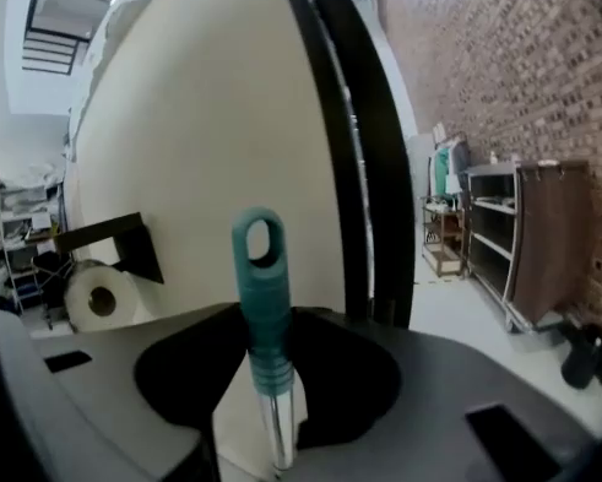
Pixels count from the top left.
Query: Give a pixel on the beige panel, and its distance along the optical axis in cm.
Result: (183,125), 12.1cm
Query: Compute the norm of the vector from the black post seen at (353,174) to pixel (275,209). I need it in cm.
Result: 5.2
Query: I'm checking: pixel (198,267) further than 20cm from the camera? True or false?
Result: False
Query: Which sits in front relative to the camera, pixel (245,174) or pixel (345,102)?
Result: pixel (345,102)
